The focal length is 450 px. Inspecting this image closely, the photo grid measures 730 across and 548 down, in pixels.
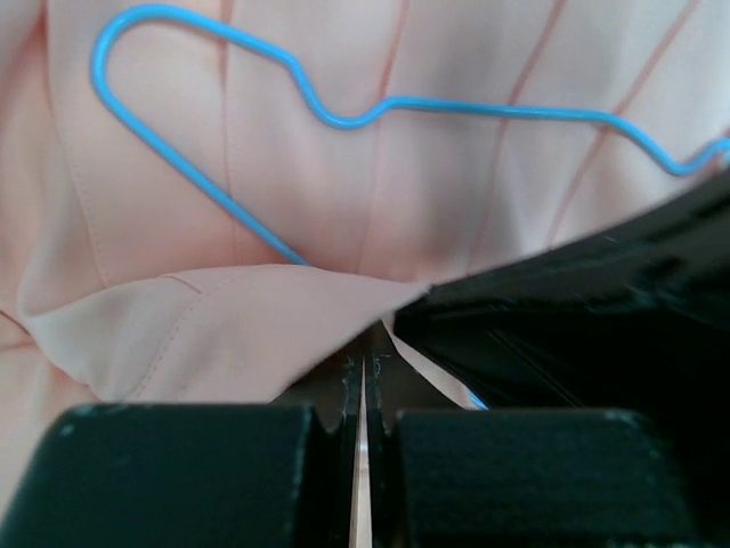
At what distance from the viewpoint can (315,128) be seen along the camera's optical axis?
0.498 ft

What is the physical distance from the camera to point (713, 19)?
168mm

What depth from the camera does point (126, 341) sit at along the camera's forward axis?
139 mm

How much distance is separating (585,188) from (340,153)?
0.102 metres

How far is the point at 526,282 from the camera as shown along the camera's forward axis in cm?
10.4

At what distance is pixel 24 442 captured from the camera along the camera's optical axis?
0.147 m

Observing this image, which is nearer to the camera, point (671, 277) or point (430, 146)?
point (671, 277)

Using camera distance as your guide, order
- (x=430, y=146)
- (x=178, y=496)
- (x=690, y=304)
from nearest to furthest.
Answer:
(x=178, y=496) → (x=690, y=304) → (x=430, y=146)

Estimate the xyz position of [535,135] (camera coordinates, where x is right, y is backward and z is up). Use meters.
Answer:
(0.063, -0.169, 0.054)

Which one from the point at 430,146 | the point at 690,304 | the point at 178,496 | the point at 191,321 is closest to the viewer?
the point at 178,496

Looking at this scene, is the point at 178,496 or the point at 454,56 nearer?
the point at 178,496

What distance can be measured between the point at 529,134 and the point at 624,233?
8.7 cm

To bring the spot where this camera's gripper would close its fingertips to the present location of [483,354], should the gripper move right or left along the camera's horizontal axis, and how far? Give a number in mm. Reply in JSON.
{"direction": "right", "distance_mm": 32}

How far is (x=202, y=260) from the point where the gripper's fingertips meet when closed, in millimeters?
60

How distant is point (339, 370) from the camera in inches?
3.92

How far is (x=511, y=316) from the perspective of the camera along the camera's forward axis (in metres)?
0.105

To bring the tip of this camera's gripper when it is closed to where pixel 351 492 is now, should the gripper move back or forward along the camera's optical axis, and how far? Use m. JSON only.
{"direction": "back", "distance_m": 0.091}

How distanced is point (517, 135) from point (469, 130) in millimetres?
19

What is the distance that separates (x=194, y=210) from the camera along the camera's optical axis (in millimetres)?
149

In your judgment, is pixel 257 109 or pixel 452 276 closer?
pixel 257 109

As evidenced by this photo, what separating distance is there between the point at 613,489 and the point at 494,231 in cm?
15.7

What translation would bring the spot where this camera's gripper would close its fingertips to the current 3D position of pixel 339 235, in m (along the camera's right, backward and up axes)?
(-0.009, -0.014, 0.033)

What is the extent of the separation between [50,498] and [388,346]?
0.302ft

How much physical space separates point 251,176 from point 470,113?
0.082m

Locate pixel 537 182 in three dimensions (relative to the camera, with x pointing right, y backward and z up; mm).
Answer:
(67, -176, 38)

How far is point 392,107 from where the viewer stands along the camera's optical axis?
156mm

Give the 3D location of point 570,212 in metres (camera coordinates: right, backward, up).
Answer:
(0.084, -0.184, 0.027)
